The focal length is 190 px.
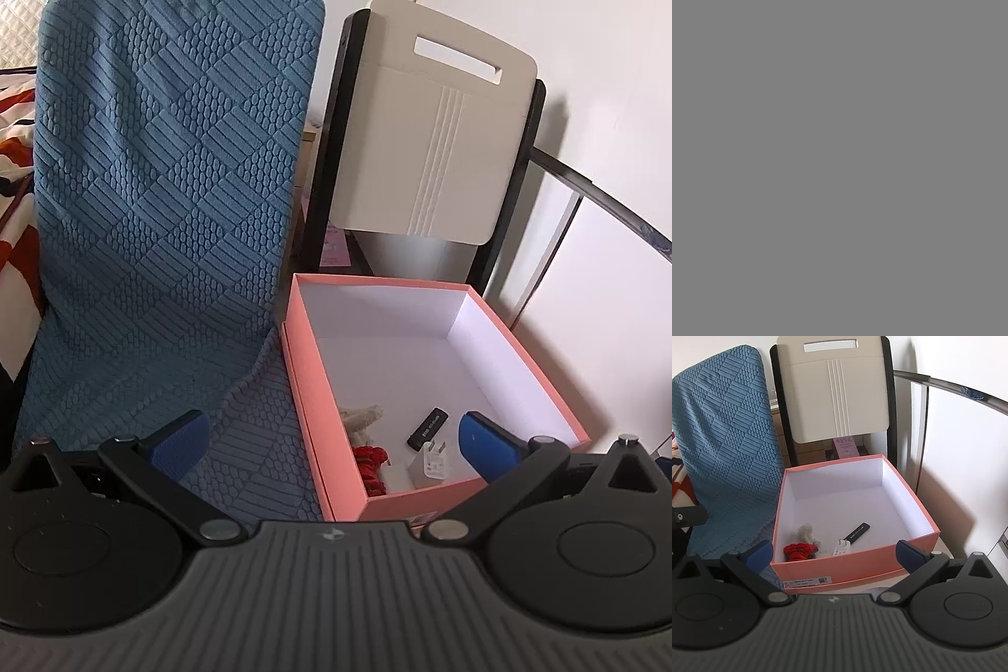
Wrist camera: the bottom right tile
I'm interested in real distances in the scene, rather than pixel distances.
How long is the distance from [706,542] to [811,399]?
1.859 ft

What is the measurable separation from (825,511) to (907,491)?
24.3 centimetres

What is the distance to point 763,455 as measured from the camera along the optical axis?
50.8 centimetres

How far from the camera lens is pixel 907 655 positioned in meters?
0.035

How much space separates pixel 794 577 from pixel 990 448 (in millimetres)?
456

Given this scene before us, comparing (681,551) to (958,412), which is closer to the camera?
(958,412)

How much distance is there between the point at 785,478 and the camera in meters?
0.509

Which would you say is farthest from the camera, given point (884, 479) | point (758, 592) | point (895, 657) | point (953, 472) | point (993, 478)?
point (884, 479)

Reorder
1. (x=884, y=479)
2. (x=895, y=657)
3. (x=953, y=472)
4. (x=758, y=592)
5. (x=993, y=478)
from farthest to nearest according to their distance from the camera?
(x=884, y=479) > (x=953, y=472) > (x=993, y=478) > (x=758, y=592) > (x=895, y=657)

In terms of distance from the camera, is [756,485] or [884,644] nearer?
[884,644]

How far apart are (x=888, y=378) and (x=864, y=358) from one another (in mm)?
87

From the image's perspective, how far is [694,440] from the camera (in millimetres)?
449

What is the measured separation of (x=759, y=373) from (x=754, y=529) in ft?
1.494

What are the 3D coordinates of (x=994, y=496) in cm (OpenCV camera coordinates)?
(31.3, -1.4, 29.4)

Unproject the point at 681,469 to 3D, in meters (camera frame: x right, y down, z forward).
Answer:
(-0.570, -0.123, 0.508)

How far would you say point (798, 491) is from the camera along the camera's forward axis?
1.860ft

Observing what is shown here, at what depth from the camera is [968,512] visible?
39.3cm

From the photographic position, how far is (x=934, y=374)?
35.1 cm

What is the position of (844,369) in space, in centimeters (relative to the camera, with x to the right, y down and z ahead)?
(1.2, -33.7, 39.5)

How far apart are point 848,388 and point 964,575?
0.489m

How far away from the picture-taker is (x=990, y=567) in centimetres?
6.7

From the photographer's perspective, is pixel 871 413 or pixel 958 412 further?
pixel 871 413

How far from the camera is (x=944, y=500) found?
1.636 ft
